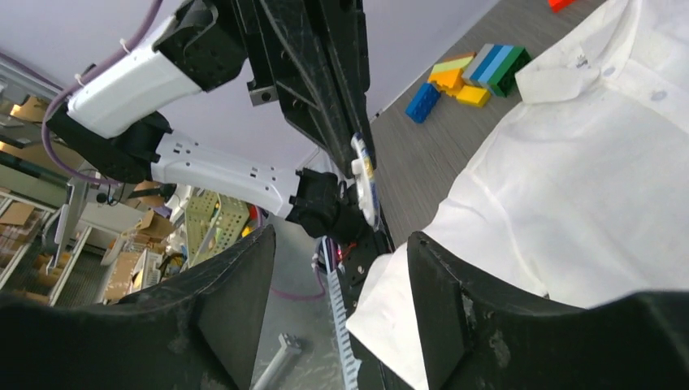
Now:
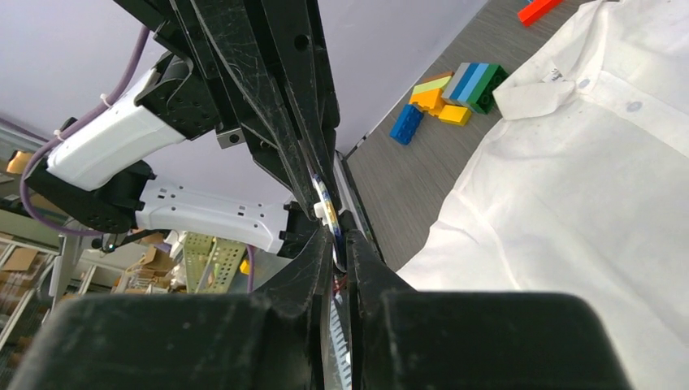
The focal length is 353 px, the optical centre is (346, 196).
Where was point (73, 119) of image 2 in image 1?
[93, 65]
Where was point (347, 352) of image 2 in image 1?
[346, 319]
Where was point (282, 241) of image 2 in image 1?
[291, 206]
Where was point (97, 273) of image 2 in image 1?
[92, 234]
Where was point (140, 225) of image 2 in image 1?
[155, 177]
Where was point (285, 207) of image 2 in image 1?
[297, 173]
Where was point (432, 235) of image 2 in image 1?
[441, 211]
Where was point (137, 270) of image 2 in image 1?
[133, 234]
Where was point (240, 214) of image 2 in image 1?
[253, 175]
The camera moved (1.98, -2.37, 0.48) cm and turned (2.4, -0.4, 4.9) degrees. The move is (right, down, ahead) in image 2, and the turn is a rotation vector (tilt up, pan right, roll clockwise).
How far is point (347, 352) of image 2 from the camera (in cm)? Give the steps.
Same point in image 1: (346, 319)
Lens distortion: small
Without the rotation = (346, 319) rotated by (-2.4, 0.4, -4.9) degrees = (360, 335)
Disparity in y = 335 − 352 = -17 px
Pixels from centre = 335 − 196 = 139 px
Depth = (focal length × move down − pixels from centre × move ahead) ÷ disparity = (353 × (-2.37) − 139 × 0.48) ÷ (-17) = (-836.61 − 66.72) ÷ (-17) = -903.33 ÷ (-17) = 53.1 cm
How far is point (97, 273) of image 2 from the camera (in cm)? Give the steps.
Same point in image 1: (92, 234)
Lens distortion: small
Without the rotation = (92, 234) rotated by (-2.4, 0.4, -4.9) degrees = (99, 270)
Disparity in y = 270 − 273 = -3 px, too small to triangulate
Depth ≈ 367.9 cm
